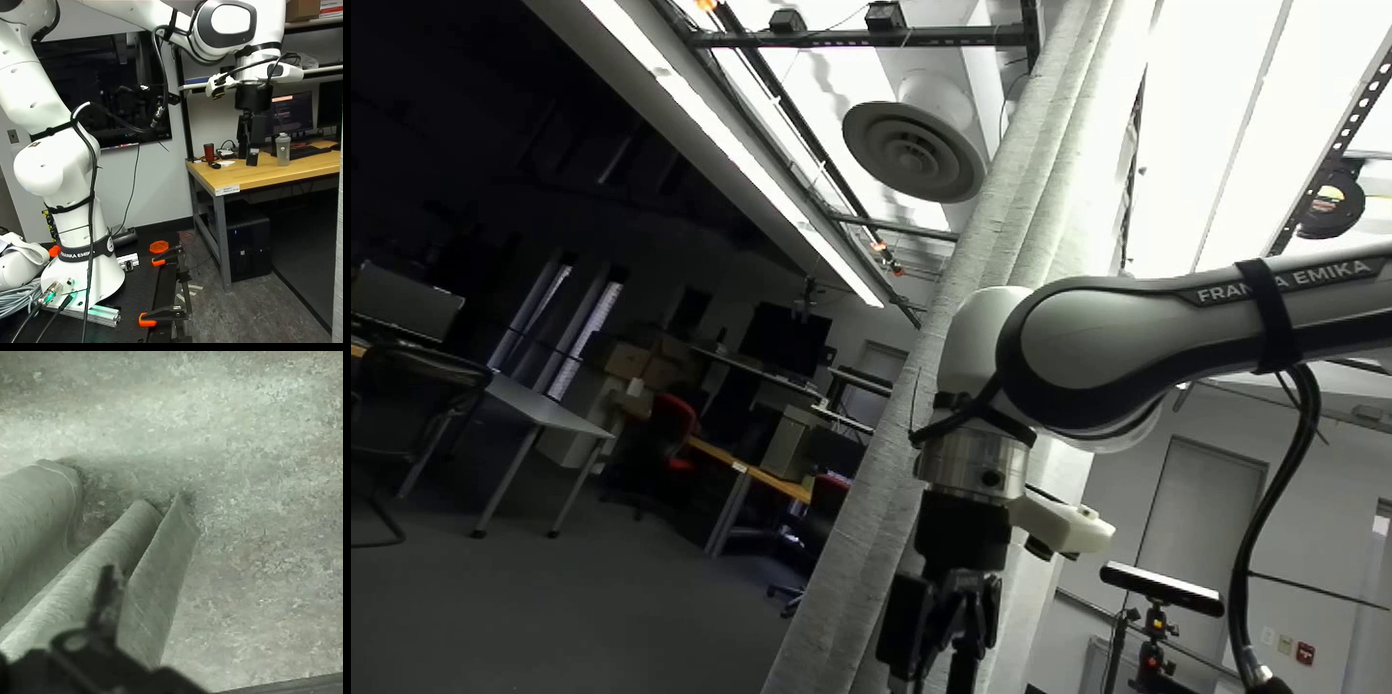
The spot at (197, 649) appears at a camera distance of 1.31 metres.
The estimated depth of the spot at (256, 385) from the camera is 1.20 metres.
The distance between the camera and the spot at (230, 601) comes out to 1.29 metres.
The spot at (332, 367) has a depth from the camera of 1.18 metres.
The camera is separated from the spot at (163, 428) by 1.23 metres.
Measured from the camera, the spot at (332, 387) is 1.19 metres away.
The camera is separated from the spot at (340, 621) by 1.27 metres.
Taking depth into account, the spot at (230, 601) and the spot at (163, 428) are 0.41 metres apart.
